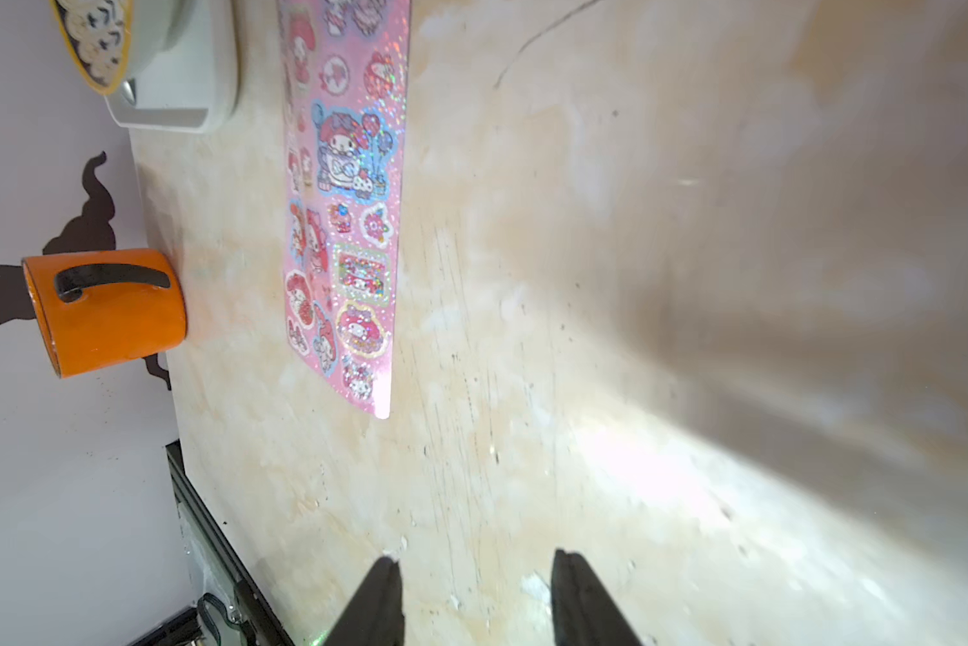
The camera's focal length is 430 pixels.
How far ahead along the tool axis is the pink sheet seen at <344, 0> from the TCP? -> 12.5 centimetres
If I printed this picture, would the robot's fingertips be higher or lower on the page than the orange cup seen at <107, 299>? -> Lower
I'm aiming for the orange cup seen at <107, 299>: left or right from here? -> Left
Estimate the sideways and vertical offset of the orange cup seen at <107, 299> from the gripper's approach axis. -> Left by 27.7 centimetres, down by 3.6 centimetres
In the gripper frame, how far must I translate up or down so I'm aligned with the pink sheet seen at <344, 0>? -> Up by 11.7 centimetres
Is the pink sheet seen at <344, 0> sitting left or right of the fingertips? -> Left
